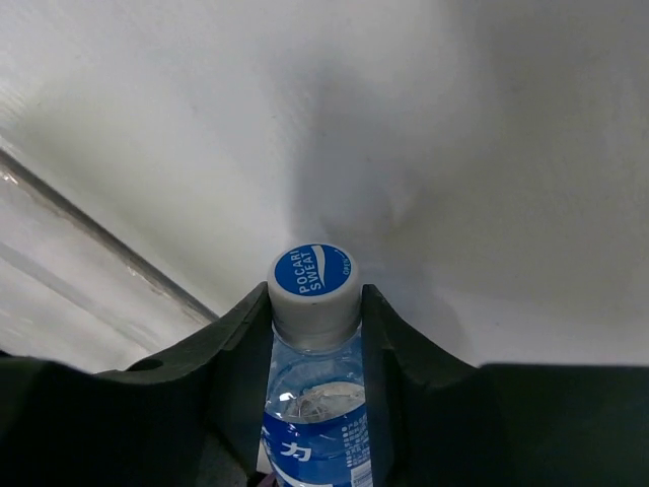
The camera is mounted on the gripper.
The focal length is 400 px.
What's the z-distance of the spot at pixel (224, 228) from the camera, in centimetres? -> 16.6 centimetres
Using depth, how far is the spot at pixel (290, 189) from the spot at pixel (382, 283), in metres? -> 0.055 metres
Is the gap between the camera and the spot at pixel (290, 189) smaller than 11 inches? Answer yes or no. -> yes
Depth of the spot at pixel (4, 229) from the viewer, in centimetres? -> 23.0 centimetres
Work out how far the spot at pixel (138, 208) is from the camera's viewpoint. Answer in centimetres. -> 17.5 centimetres
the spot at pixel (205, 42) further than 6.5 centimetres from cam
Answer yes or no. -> yes
